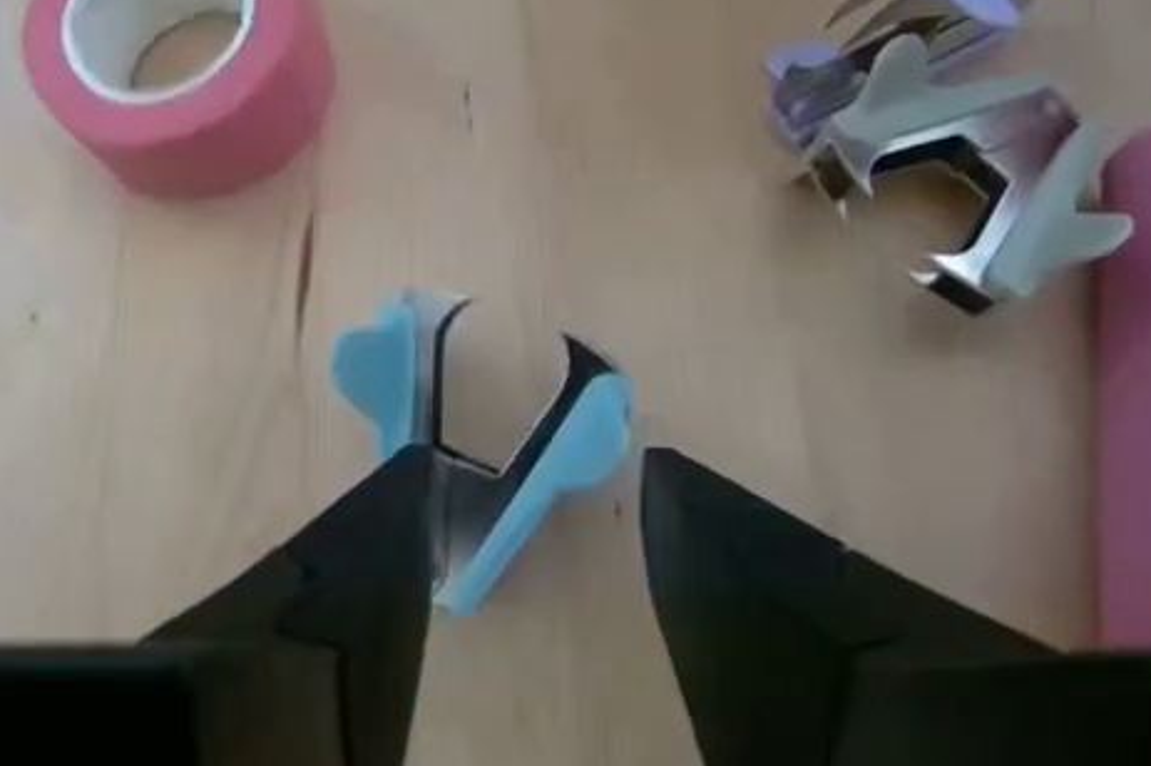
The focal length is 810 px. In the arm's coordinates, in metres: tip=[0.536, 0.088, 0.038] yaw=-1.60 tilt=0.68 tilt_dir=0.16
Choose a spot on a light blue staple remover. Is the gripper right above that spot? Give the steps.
Light blue staple remover: pixel (498, 501)
Spot straight below the gripper: (553, 498)
Offset right in the picture: about -0.009 m
Offset up in the picture: about 0.001 m
Picture right, in the arm's axes = (cos(yaw), sin(yaw)) = (cos(-1.60), sin(-1.60)) = (-0.029, -1.000)
Picture up, in the arm's axes = (-sin(yaw), cos(yaw)) = (1.000, -0.029)
Move = offset right * picture right + offset up * picture up = -0.009 * (-0.029, -1.000) + 0.001 * (1.000, -0.029) = (0.001, 0.009) m
Target = tip + move = (0.536, 0.088) + (0.001, 0.009) = (0.537, 0.097) m
Distance to move = sqrt(0.001^2 + 0.009^2) = 0.009 m
Lined up (within 0.02 m)? 0.009 < 0.02, so yes
